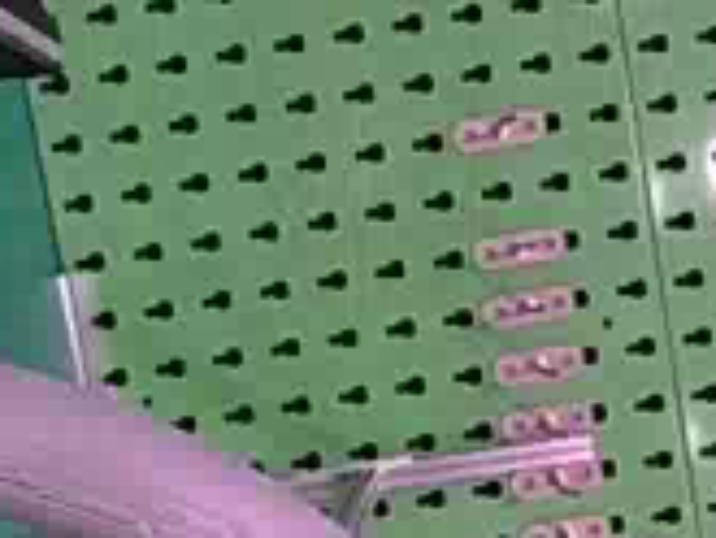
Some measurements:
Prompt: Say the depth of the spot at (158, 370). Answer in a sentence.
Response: It's about 82.8 cm away.

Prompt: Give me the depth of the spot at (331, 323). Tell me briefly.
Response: Close to 81.0 cm.

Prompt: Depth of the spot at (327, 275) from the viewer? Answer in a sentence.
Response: That's 81.1 cm.

